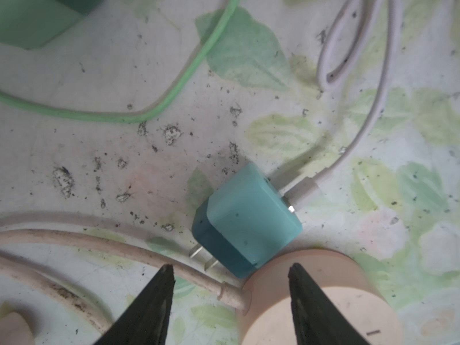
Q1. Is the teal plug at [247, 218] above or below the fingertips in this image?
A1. above

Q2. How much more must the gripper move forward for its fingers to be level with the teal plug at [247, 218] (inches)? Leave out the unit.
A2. 0.5

